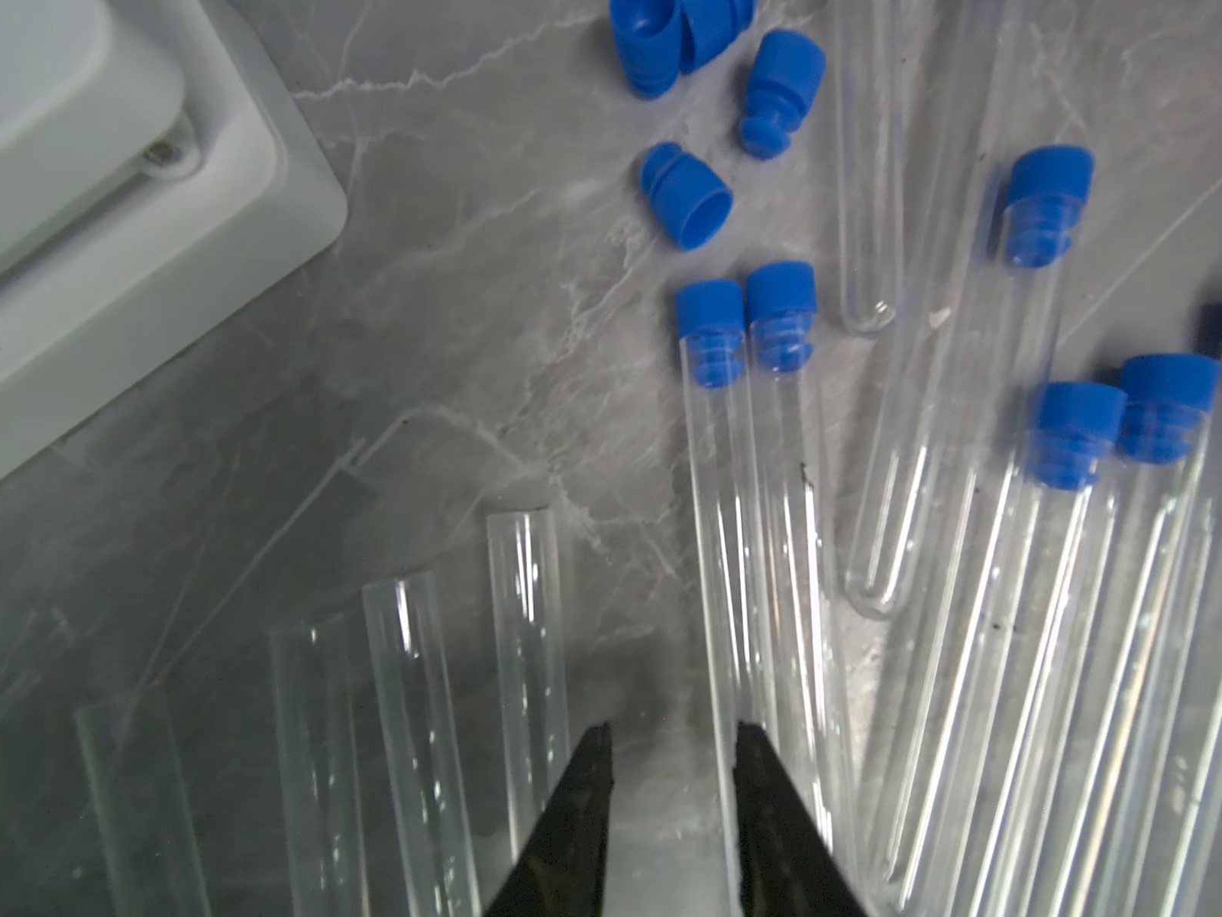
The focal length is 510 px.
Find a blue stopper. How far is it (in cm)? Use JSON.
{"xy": [789, 68], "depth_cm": 11.2}
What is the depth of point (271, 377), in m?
0.133
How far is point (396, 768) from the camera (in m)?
0.128
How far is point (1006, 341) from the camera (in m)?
0.120
